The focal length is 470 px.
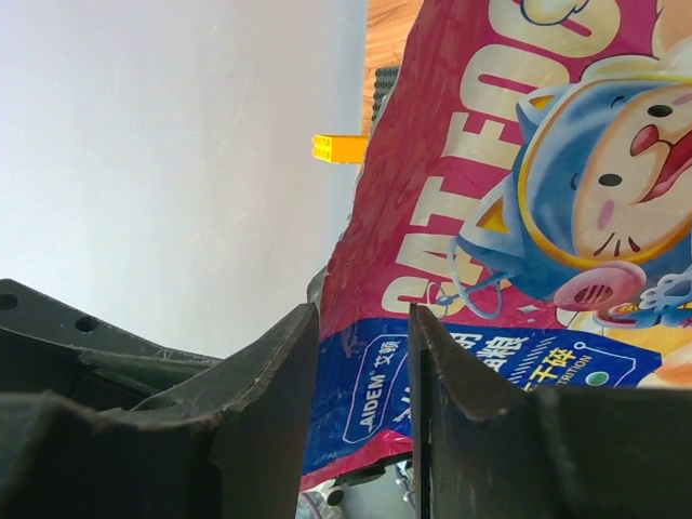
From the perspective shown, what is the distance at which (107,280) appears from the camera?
0.737 meters

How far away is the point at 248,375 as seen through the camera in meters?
0.087

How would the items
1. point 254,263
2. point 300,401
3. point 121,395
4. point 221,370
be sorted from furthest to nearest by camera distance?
1. point 254,263
2. point 121,395
3. point 300,401
4. point 221,370

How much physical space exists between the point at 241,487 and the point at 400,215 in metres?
0.105

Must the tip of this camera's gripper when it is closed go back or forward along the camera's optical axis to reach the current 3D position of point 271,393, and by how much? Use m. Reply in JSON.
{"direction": "back", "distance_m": 0.064}

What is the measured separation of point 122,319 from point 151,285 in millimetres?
69

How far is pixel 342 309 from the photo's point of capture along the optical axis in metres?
0.170

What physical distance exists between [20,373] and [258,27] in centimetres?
65.8

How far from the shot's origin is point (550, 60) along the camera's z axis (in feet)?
0.413

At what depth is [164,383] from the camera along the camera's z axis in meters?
0.202

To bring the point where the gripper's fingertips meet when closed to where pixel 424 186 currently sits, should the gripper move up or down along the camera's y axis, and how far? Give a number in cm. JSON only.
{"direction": "up", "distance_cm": 4.1}

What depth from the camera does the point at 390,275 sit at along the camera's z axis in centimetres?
17.2

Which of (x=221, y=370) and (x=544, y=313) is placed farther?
(x=544, y=313)

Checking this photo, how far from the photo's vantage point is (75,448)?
0.129ft

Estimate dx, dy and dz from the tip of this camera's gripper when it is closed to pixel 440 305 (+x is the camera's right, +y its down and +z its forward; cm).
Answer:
(3.4, 0.1, 3.3)

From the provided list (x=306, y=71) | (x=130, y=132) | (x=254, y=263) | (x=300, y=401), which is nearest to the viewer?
(x=300, y=401)

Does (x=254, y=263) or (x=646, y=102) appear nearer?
(x=646, y=102)

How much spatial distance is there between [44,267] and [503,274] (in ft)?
2.355

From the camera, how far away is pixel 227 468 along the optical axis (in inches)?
2.52

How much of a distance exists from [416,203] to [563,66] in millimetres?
60

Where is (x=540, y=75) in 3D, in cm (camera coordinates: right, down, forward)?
(5.6, -5.3, 12.9)

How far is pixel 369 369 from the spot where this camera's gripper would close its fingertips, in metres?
0.062

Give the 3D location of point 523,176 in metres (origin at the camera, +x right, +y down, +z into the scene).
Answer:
(0.060, -0.028, 0.151)

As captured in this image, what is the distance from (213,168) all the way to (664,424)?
2.546 ft

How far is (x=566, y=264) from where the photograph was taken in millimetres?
173

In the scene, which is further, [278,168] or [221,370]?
[278,168]

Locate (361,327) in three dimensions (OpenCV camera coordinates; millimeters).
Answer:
(7, 27, 184)
